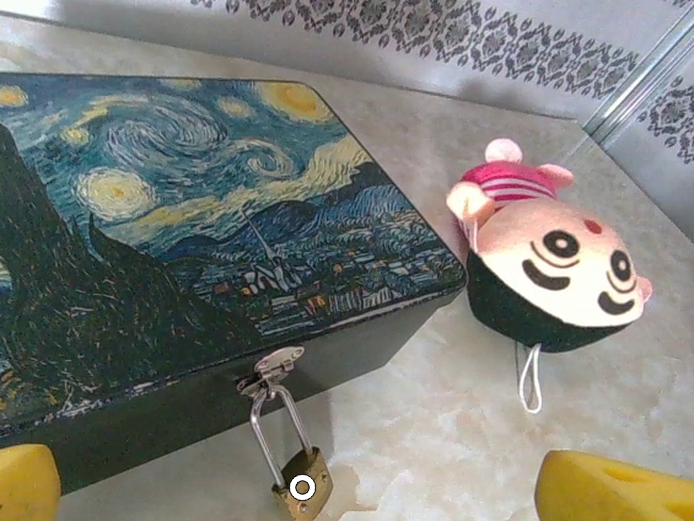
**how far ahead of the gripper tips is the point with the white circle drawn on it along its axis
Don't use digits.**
nine centimetres

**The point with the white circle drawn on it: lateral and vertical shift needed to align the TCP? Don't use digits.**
right by zero centimetres, then down by ten centimetres

